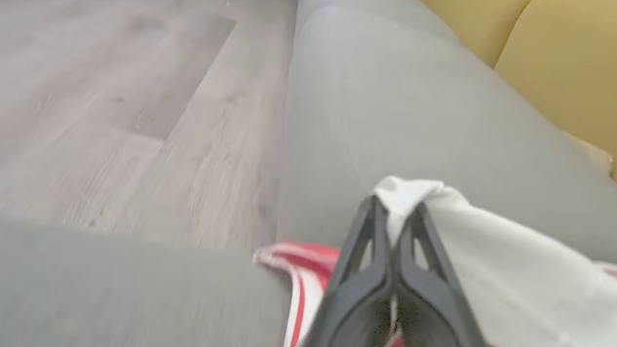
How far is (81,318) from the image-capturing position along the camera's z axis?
0.25m

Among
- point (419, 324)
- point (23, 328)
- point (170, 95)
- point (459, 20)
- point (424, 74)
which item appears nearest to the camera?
point (419, 324)

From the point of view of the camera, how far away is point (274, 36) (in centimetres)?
219.9

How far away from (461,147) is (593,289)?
530 millimetres

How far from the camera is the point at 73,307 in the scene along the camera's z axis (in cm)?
25.8

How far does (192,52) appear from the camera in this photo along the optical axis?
171.0 centimetres

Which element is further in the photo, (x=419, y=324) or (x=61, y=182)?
(x=61, y=182)

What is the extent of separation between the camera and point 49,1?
1.70m

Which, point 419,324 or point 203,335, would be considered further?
point 203,335

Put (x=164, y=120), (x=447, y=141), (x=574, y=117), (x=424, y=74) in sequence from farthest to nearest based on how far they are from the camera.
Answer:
(x=164, y=120) → (x=574, y=117) → (x=424, y=74) → (x=447, y=141)

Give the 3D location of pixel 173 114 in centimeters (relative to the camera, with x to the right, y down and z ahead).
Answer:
(-33.6, -15.1, 128.0)

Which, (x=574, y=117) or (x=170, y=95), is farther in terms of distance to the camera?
(x=170, y=95)

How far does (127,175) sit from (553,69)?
3.420 feet

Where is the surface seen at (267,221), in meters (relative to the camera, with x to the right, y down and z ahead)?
(-0.080, 0.098, 0.998)

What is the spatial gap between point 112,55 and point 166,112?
35.6cm

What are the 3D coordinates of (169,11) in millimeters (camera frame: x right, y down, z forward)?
(-554, -656, 2020)

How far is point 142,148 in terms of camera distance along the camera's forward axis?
3.614 feet

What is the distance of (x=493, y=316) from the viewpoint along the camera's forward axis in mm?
121

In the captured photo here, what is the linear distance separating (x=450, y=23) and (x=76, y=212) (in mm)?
1630

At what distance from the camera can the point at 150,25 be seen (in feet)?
5.92

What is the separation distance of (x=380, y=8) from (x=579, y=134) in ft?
2.39

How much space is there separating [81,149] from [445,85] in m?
0.74

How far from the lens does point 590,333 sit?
0.12 meters
